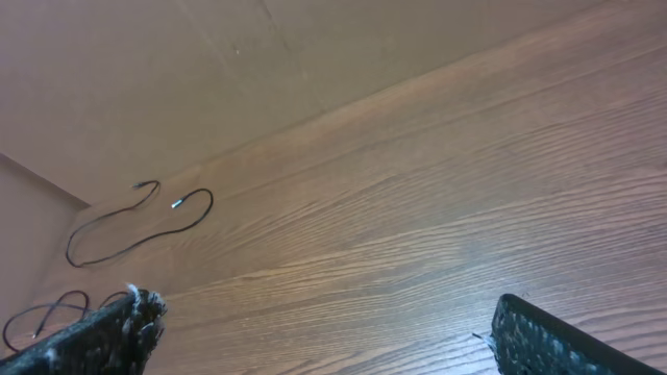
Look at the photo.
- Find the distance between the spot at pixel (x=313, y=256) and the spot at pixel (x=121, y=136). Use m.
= 0.62
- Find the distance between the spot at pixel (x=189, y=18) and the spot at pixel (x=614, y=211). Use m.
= 0.75
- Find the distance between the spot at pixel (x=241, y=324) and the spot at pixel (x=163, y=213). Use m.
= 0.44
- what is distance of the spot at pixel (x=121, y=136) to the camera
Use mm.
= 853
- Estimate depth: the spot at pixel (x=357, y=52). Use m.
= 0.71
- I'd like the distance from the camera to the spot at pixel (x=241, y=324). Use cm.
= 57
